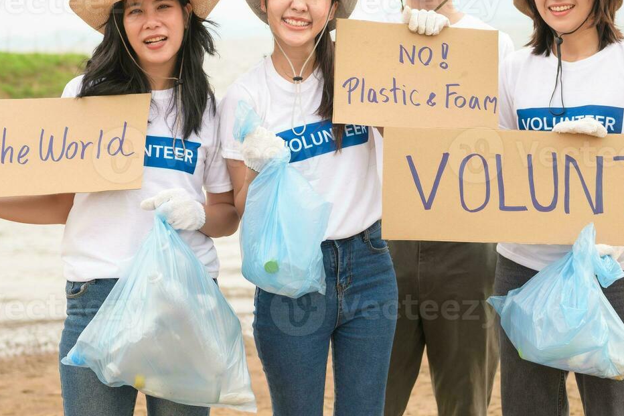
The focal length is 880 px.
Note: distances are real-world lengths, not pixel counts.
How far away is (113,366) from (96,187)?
55 cm

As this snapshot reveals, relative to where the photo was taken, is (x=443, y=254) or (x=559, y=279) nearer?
(x=559, y=279)

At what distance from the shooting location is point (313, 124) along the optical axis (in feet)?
8.55

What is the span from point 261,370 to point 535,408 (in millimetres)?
4072

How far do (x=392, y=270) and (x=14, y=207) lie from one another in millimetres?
1177

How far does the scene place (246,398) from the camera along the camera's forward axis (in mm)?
2502

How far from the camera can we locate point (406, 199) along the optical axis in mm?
2641

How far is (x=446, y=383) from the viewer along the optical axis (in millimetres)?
3257

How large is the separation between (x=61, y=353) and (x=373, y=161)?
1.08m

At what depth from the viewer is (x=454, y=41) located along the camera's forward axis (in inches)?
108

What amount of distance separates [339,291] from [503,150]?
0.65m

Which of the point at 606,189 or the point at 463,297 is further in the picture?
the point at 463,297

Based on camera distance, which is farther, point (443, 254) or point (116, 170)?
point (443, 254)

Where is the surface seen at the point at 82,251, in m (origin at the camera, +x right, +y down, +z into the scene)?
(-0.66, 0.12, 2.56)

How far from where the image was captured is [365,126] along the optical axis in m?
2.73

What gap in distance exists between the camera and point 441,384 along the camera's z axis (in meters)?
3.27

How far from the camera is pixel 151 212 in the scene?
2605 mm

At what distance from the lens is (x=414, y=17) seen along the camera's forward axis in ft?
8.86

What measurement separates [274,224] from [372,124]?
461 millimetres

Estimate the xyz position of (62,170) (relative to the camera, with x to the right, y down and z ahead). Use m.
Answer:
(-0.75, -0.11, 2.67)

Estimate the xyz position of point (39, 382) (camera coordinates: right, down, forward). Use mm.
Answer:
(-1832, 1168, 6055)
